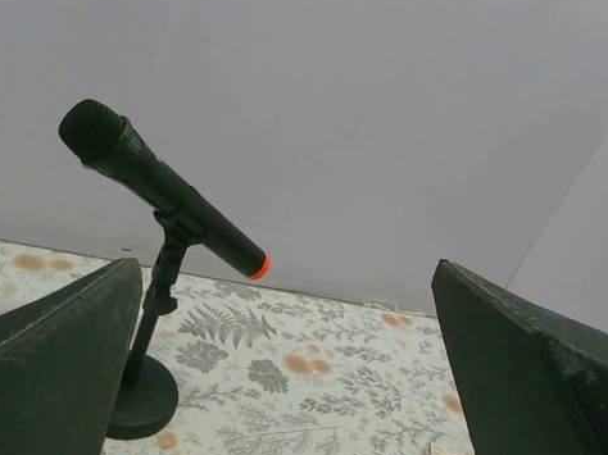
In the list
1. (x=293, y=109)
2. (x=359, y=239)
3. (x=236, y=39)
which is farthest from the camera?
(x=359, y=239)

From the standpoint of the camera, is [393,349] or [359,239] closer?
[393,349]

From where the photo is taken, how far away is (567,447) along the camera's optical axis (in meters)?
0.080

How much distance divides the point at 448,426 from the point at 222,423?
13.58 inches

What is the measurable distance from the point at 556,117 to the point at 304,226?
1.638 ft

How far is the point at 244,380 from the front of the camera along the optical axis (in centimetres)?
63.4

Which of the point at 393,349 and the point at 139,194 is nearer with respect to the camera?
the point at 139,194

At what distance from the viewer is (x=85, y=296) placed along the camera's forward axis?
4.35 inches

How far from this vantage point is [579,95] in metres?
0.901

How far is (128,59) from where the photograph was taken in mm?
649

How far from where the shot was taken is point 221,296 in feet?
2.555

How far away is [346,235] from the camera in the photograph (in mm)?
898

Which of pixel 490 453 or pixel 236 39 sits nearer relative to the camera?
pixel 490 453

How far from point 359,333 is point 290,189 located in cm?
26.9

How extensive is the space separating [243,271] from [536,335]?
1.417 feet

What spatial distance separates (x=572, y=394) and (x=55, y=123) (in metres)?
0.711

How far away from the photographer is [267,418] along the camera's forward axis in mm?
593

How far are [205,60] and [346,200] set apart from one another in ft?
1.089

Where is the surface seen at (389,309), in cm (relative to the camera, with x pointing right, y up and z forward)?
(16.4, -15.8, 98.0)

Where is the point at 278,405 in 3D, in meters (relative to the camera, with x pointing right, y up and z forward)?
(-0.031, -0.217, 0.619)

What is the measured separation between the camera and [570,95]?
0.896 m

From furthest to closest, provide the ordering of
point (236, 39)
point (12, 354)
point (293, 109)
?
point (293, 109)
point (236, 39)
point (12, 354)

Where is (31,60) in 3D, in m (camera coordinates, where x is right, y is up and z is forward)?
(-0.343, 0.210, 0.615)
